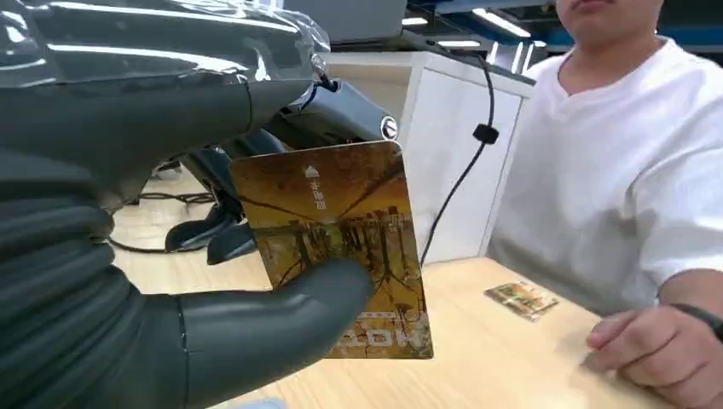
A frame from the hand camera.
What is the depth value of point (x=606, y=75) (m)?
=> 0.566 metres
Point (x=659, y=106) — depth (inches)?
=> 20.1 inches
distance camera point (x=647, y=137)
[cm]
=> 51.4 centimetres
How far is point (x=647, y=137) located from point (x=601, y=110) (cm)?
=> 7.5 centimetres
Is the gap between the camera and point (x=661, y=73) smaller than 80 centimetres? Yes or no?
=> Yes
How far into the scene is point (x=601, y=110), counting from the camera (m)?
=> 0.557 metres
